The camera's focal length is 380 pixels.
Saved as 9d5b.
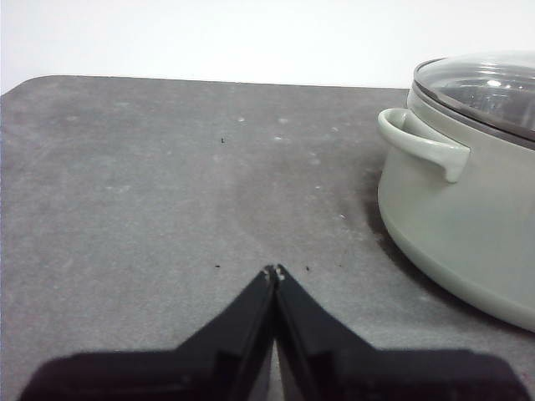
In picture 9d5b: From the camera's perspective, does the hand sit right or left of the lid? left
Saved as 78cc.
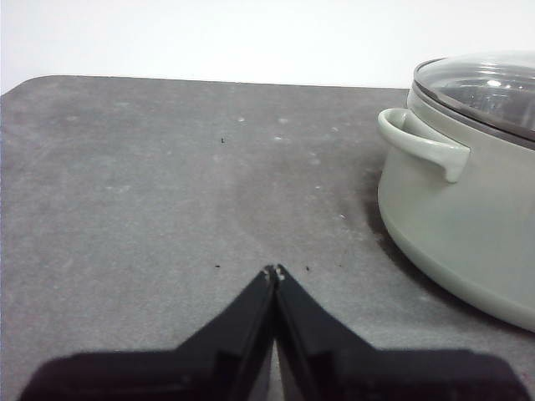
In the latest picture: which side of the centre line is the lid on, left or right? right
